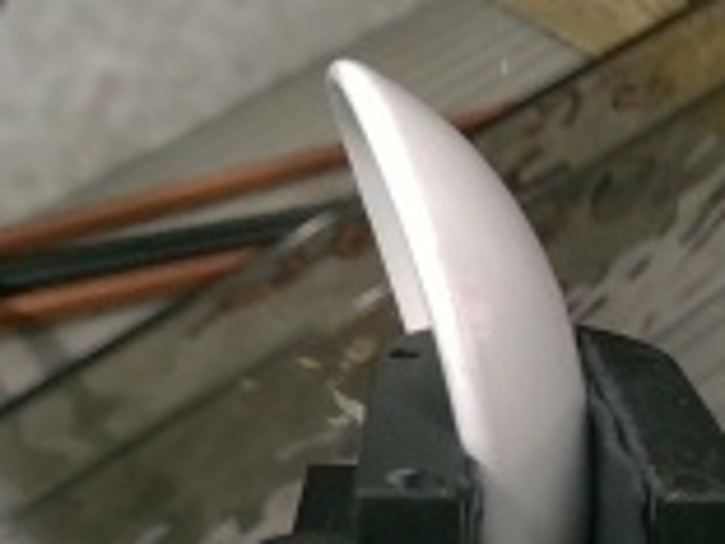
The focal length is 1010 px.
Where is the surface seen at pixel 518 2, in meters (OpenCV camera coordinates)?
(0.060, -0.102, 0.389)

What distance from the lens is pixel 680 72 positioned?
25.1cm

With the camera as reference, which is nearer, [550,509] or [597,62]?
[550,509]

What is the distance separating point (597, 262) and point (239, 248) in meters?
0.121

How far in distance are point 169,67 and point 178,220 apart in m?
0.057

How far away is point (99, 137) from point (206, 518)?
17.9cm

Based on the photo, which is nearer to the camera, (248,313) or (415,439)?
(415,439)

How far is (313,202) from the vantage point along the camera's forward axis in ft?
1.073

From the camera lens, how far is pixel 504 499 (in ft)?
0.264

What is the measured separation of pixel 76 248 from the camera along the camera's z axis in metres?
0.322

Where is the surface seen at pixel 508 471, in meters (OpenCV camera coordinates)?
(0.012, 0.016, 0.081)

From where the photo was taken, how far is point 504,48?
37.1 cm

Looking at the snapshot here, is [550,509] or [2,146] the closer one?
[550,509]

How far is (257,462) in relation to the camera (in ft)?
0.697

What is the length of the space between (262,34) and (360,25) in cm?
4.3

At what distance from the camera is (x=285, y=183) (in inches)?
13.17

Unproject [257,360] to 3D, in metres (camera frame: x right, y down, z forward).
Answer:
(-0.020, 0.018, 0.200)

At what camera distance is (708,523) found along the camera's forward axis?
6.9 centimetres

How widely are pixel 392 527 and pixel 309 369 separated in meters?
0.138

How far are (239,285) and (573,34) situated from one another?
0.213 meters

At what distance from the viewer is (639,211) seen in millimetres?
235

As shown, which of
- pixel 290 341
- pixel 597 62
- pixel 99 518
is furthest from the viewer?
pixel 597 62

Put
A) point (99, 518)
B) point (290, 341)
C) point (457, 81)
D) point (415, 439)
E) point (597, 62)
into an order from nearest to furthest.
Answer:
point (415, 439), point (99, 518), point (290, 341), point (597, 62), point (457, 81)
